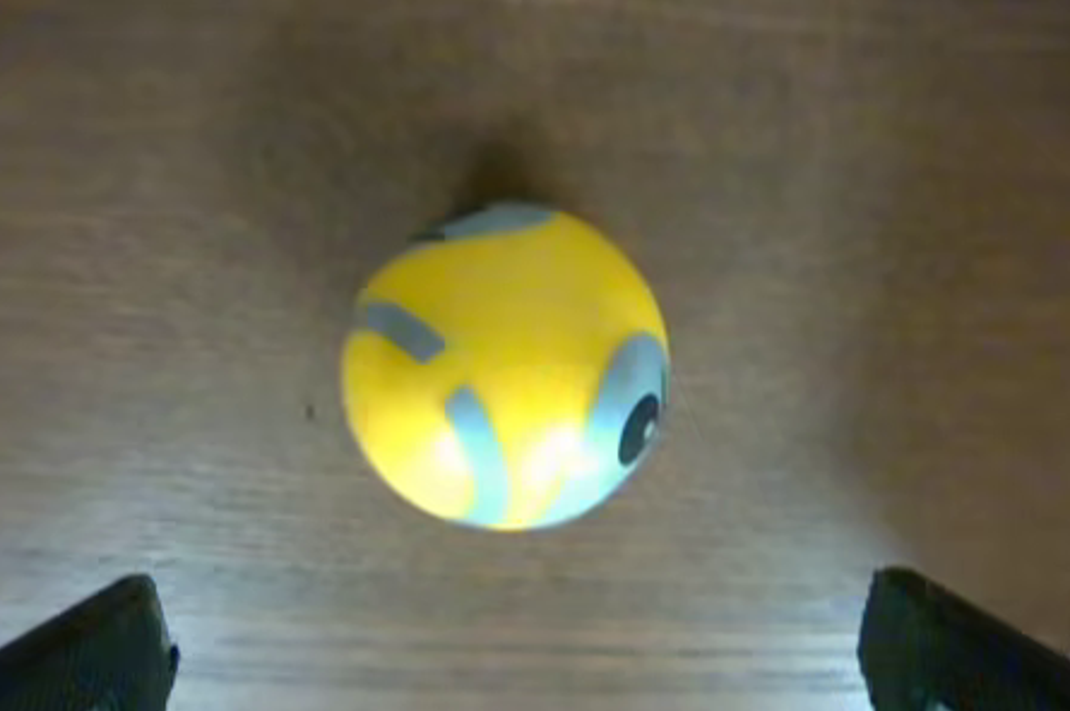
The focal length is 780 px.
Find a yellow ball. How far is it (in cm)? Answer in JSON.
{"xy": [508, 361], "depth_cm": 11.8}
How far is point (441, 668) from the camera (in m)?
0.203
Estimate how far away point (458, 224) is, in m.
0.133
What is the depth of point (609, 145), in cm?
16.8
